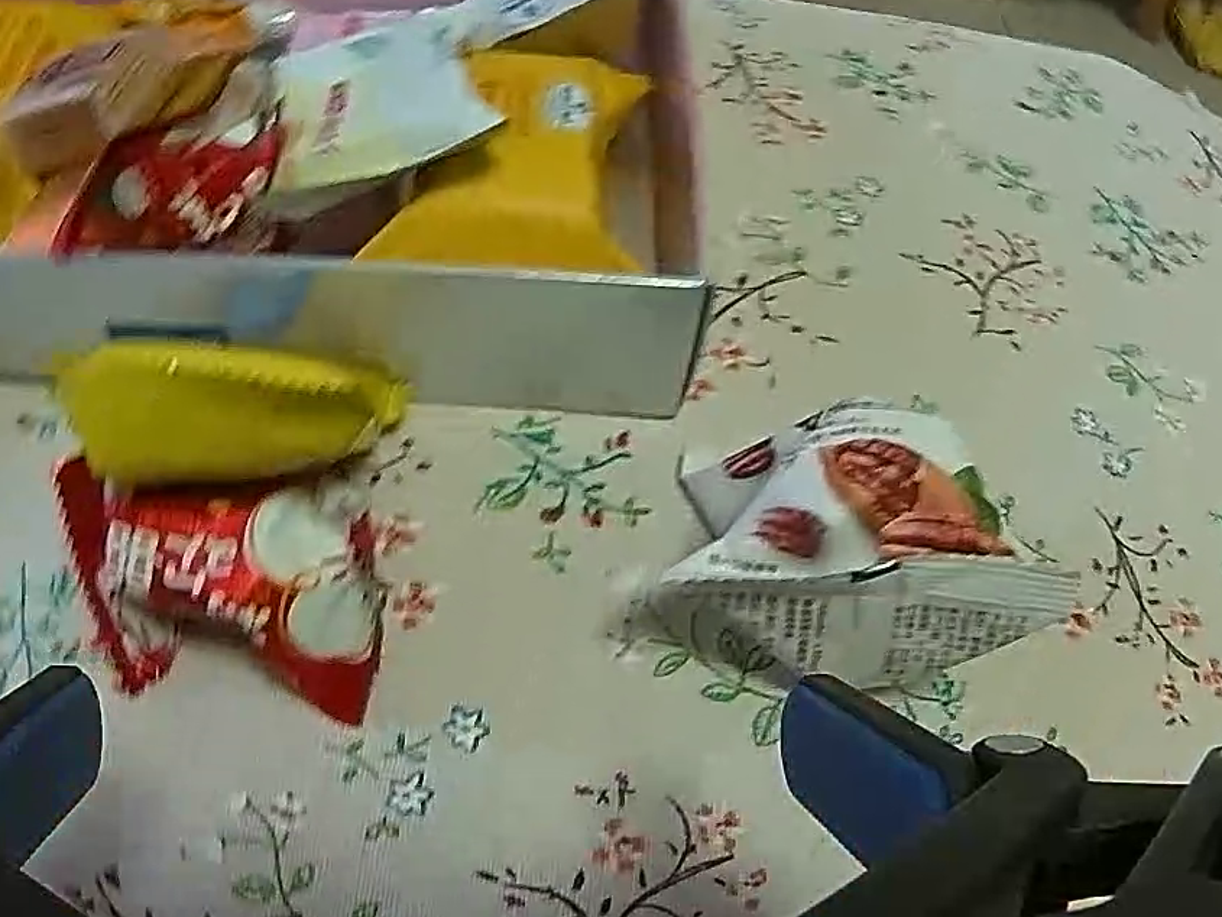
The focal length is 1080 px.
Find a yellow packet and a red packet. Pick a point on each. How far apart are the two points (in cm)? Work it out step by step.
Yellow packet: at (159, 411), depth ~ 18.5 cm
Red packet: at (272, 567), depth ~ 19.9 cm
Gap across the image ~ 3.4 cm
Depth gap = 19.9 - 18.5 = 1.4 cm
Straight-line distance = sqrt(gap across the image**2 + depth gap**2) = sqrt(3.4**2 + 1.4**2) = 3.7 cm
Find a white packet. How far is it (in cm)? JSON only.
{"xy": [859, 561], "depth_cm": 18.9}
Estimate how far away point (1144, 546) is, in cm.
23.4
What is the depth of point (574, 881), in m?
0.19
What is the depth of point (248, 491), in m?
0.20
